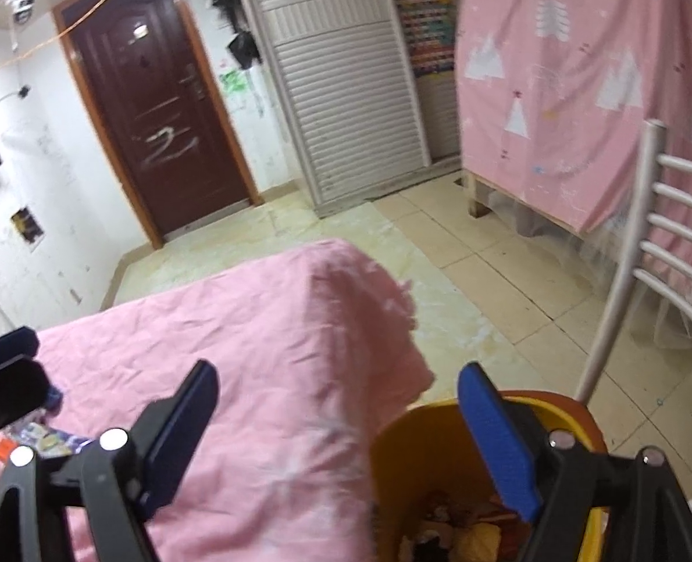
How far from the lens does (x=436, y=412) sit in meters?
0.321

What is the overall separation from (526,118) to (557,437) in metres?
1.331

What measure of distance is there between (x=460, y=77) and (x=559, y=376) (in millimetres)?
1237

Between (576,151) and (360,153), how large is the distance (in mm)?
1241

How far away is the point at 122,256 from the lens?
92.29 inches

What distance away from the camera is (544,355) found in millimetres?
1009

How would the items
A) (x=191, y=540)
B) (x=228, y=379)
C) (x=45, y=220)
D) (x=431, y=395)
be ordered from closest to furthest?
(x=191, y=540)
(x=228, y=379)
(x=431, y=395)
(x=45, y=220)

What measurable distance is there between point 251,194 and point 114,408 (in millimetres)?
2378

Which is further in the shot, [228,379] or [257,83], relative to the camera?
[257,83]

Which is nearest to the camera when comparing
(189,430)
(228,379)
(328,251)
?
(189,430)

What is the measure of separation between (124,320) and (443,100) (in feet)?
7.006

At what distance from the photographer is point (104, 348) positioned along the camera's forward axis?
0.321 meters

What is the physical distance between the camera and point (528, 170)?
117.5 cm

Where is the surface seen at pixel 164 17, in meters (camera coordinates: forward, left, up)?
(1.631, 1.168, 1.719)

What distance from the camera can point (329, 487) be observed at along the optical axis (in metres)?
0.167

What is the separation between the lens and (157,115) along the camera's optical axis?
1991 millimetres

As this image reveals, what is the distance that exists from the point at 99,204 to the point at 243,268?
8.058 ft

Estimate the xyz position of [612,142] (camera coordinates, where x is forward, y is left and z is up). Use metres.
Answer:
(0.795, -0.805, 0.413)

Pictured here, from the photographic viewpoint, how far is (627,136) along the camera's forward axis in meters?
0.739

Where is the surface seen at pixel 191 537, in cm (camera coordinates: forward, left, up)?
(15.5, 8.9, -15.0)

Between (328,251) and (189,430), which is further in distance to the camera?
(328,251)

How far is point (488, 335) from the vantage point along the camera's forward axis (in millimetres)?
1144

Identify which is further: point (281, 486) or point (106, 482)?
point (281, 486)
